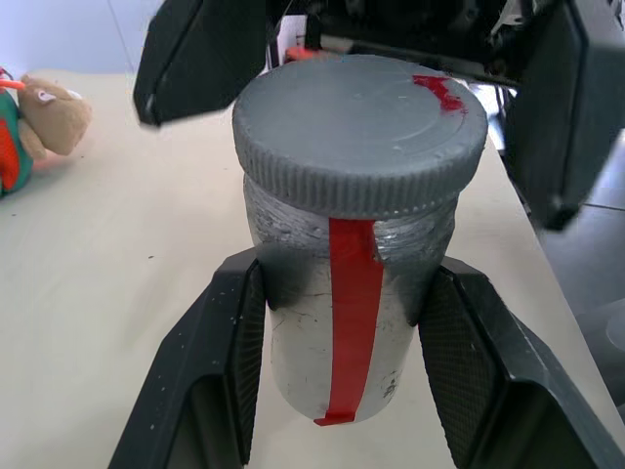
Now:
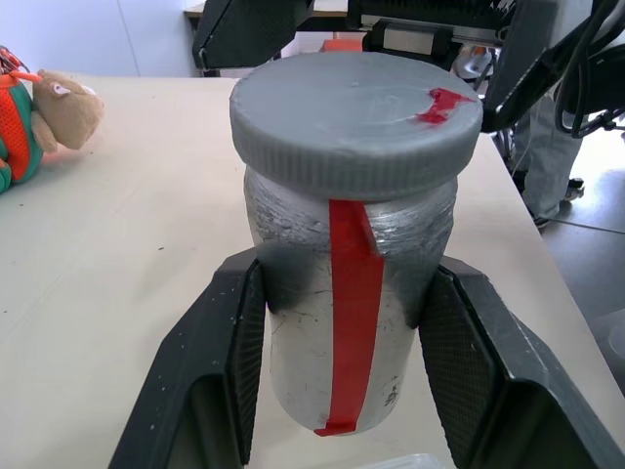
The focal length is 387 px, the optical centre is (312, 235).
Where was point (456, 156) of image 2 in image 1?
on the gripper
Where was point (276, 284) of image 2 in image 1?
on the gripper
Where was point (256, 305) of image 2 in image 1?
on the gripper
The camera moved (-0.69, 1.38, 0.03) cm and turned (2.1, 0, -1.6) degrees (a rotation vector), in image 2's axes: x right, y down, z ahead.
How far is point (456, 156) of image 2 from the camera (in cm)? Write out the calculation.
In image 1: it moves with the camera, so can't triangulate
Depth by eye ≈ 6.3 cm
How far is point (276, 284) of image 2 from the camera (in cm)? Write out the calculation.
In image 1: it moves with the camera, so can't triangulate
Depth by eye ≈ 8.1 cm
